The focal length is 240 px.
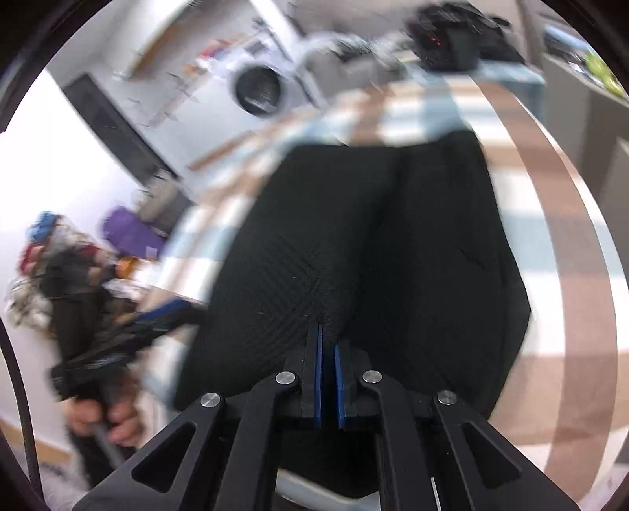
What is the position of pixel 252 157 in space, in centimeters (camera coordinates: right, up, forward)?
(-17.3, 27.8, 52.0)

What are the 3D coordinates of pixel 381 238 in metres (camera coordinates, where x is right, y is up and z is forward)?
(0.044, 0.025, 0.178)

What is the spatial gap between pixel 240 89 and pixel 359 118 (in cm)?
195.3

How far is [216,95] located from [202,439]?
2643mm

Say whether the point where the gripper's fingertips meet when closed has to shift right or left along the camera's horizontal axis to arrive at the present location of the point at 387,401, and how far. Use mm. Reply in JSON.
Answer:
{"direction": "right", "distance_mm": 19}

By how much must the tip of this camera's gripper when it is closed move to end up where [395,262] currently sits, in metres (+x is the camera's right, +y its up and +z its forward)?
(0.050, 0.043, 0.039)

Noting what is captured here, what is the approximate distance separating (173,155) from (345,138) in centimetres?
323.1

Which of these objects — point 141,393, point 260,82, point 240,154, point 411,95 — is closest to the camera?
point 141,393

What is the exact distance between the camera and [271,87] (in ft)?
5.135

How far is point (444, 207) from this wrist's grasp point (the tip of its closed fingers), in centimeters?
13.1

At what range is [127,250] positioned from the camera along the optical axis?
122.7 cm

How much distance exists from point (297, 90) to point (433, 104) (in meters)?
1.758

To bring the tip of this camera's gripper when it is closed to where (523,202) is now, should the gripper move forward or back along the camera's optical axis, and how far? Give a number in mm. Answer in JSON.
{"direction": "forward", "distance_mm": 44}

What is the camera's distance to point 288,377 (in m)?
0.080

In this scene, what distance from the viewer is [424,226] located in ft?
0.560

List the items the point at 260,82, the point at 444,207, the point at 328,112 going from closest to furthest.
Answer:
the point at 444,207, the point at 328,112, the point at 260,82

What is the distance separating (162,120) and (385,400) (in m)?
3.392

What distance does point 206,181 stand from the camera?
2.256 meters

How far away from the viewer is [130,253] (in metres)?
1.243

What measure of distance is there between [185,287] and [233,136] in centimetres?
245.7

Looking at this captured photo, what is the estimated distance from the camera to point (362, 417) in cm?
6.4

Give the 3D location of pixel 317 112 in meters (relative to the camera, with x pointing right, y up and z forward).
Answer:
(-0.015, 0.401, 0.512)

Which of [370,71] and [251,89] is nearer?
[370,71]

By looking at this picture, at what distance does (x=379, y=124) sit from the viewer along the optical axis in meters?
0.355

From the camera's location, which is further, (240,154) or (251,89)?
(251,89)

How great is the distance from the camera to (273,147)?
494 millimetres

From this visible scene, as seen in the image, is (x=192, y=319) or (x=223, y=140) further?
(x=223, y=140)
